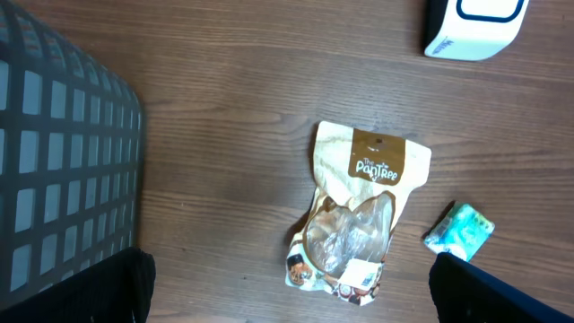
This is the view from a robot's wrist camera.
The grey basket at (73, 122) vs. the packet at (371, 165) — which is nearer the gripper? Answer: Closest is the grey basket.
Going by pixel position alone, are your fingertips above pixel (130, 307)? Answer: Yes.
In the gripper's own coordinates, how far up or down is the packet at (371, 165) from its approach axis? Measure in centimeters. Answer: Shift 9 centimetres down.
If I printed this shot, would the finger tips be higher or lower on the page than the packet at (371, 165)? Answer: The finger tips are lower in the shot.
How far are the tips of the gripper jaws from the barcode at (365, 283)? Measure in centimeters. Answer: My estimate: 32 centimetres.
